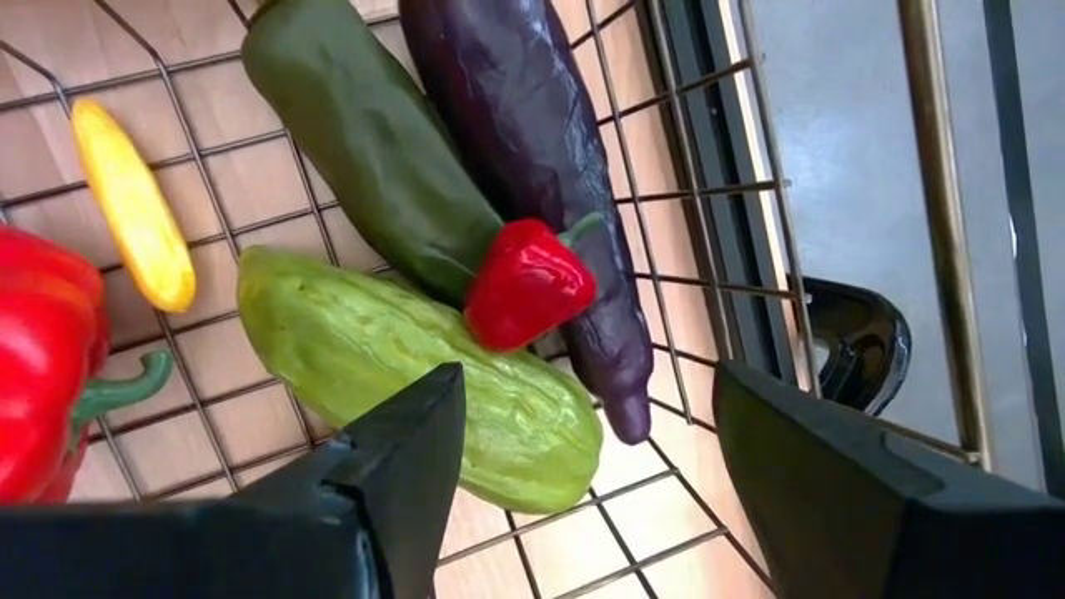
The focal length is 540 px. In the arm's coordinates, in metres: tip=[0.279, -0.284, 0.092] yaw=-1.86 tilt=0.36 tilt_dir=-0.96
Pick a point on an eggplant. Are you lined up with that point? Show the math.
Eggplant: at (531, 175)
Spot straight below the gripper: (527, 351)
Gap right in the image ~ 0.003 m
Gap up in the image ~ 0.051 m
Image right, in the arm's axes = (cos(yaw), sin(yaw)) = (cos(-1.86), sin(-1.86)) = (-0.285, -0.958)
Image up, in the arm's axes = (-sin(yaw), cos(yaw)) = (0.958, -0.285)
Move = gap right * image right + gap up * image up = 0.003 * (-0.285, -0.958) + 0.051 * (0.958, -0.285) = (0.048, -0.017) m
Target = tip + move = (0.279, -0.284) + (0.048, -0.017) = (0.327, -0.301) m
Length of the move = sqrt(0.048**2 + (-0.017)**2) = 0.051 m
Lined up (within 0.02 m)? 0.051 >= 0.02, so no
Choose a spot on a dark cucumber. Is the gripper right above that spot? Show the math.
Dark cucumber: at (361, 148)
Spot straight below the gripper: (527, 351)
Gap right in the image ~ -0.045 m
Gap up in the image ~ 0.057 m
Image right, in the arm's axes = (cos(yaw), sin(yaw)) = (cos(-1.86), sin(-1.86)) = (-0.285, -0.958)
Image up, in the arm's axes = (-sin(yaw), cos(yaw)) = (0.958, -0.285)
Move = gap right * image right + gap up * image up = -0.045 * (-0.285, -0.958) + 0.057 * (0.958, -0.285) = (0.067, 0.027) m
Target = tip + move = (0.279, -0.284) + (0.067, 0.027) = (0.346, -0.257) m
Length of the move = sqrt(0.067**2 + 0.027**2) = 0.072 m
Lined up (within 0.02 m)? 0.072 >= 0.02, so no
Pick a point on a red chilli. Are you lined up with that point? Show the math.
Red chilli: at (525, 285)
Spot straight below the gripper: (527, 351)
Gap right in the image ~ -0.004 m
Gap up in the image ~ 0.021 m
Image right, in the arm's axes = (cos(yaw), sin(yaw)) = (cos(-1.86), sin(-1.86)) = (-0.285, -0.958)
Image up, in the arm's axes = (-sin(yaw), cos(yaw)) = (0.958, -0.285)
Move = gap right * image right + gap up * image up = -0.004 * (-0.285, -0.958) + 0.021 * (0.958, -0.285) = (0.021, -0.002) m
Target = tip + move = (0.279, -0.284) + (0.021, -0.002) = (0.300, -0.286) m
Length of the move = sqrt(0.021**2 + (-0.002)**2) = 0.021 m
Lined up (within 0.02 m)? 0.021 >= 0.02, so no
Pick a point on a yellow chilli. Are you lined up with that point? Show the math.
Yellow chilli: at (132, 203)
Spot straight below the gripper: (527, 351)
Gap right in the image ~ -0.112 m
Gap up in the image ~ 0.043 m
Image right, in the arm's axes = (cos(yaw), sin(yaw)) = (cos(-1.86), sin(-1.86)) = (-0.285, -0.958)
Image up, in the arm's axes = (-sin(yaw), cos(yaw)) = (0.958, -0.285)
Move = gap right * image right + gap up * image up = -0.112 * (-0.285, -0.958) + 0.043 * (0.958, -0.285) = (0.073, 0.095) m
Target = tip + move = (0.279, -0.284) + (0.073, 0.095) = (0.352, -0.189) m
Length of the move = sqrt(0.073**2 + 0.095**2) = 0.120 m
Lined up (within 0.02 m)? 0.120 >= 0.02, so no
